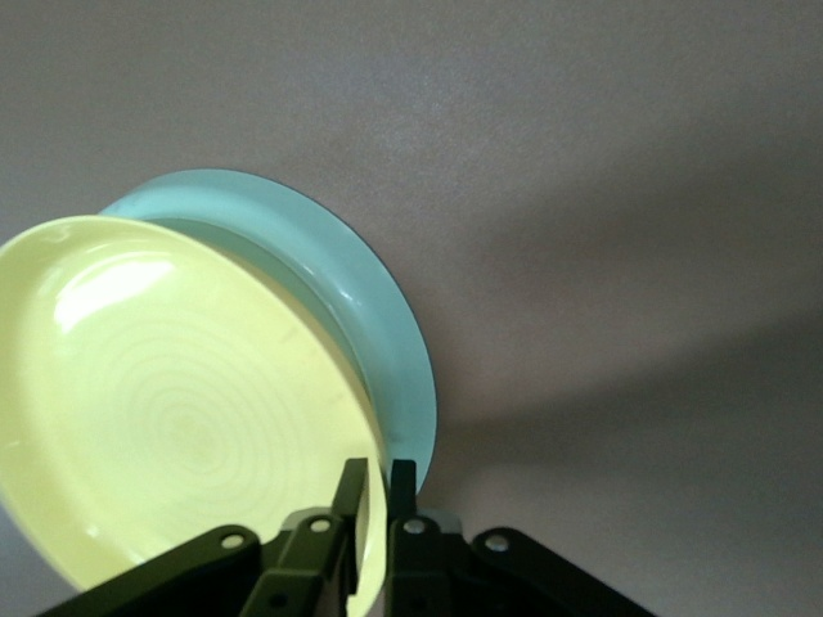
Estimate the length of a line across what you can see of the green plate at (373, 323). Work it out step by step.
Real size ≈ 13.7 cm
Opposite edges: (172, 173), (436, 405)
Apparent size = √((436 − 172)² + (405 − 173)²) = 351 px
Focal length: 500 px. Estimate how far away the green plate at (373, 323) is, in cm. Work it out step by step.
Distance from the camera = focal length × real size ÷ apparent size = 500 × 13.7 ÷ 351 = 19.5 cm
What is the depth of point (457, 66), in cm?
15.6
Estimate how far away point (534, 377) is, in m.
0.170
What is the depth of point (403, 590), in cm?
8.9
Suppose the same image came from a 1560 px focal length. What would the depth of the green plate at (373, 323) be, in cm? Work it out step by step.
Distance from the camera = focal length × real size ÷ apparent size = 1560 × 13.7 ÷ 351 = 60.9 cm
